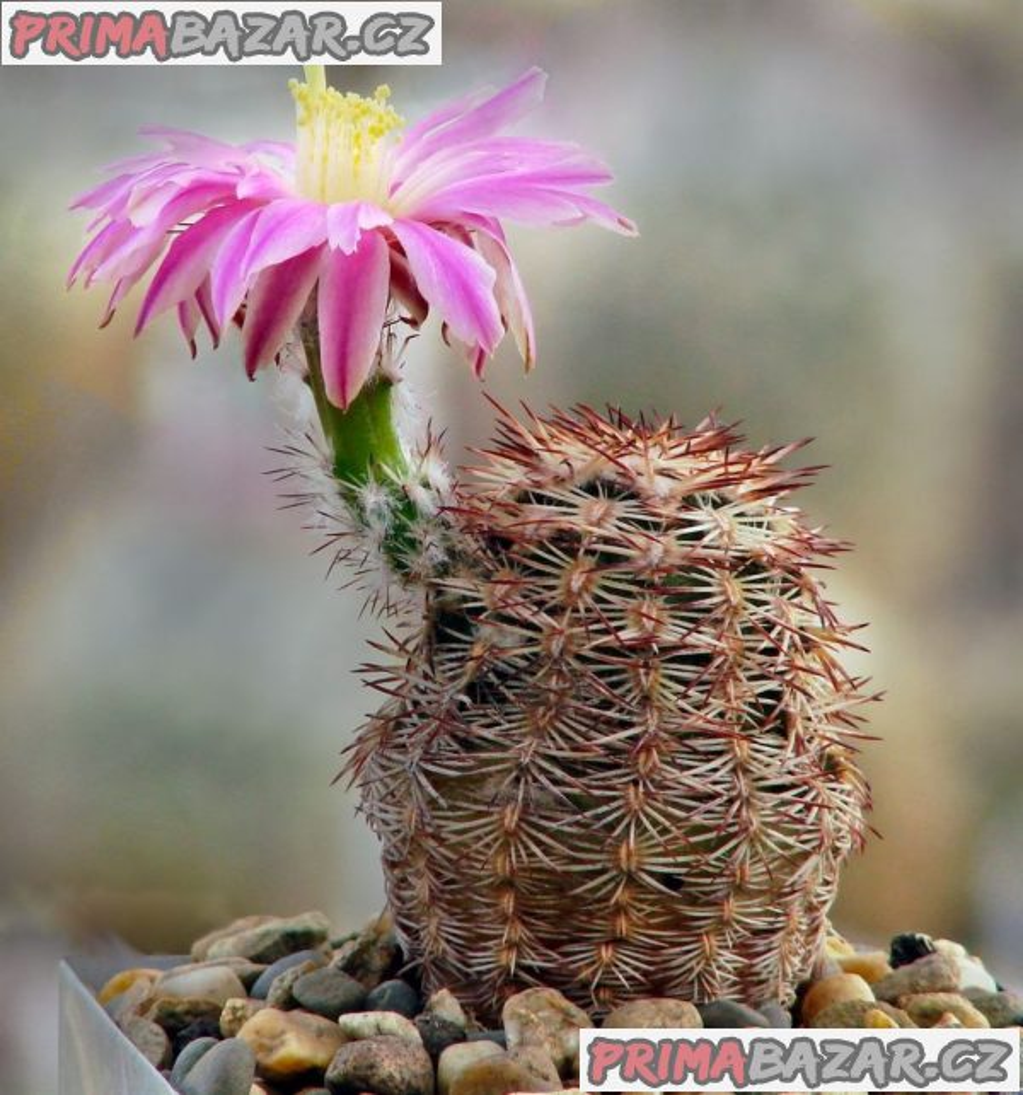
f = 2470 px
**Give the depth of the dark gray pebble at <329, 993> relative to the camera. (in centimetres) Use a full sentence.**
Looking through the camera, the dark gray pebble at <329, 993> is about 26.5 cm away.

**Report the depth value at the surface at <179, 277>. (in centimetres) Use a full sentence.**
Seen from the camera, the surface at <179, 277> lies at a depth of 24.6 cm.

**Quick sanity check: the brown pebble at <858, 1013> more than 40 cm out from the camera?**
nope

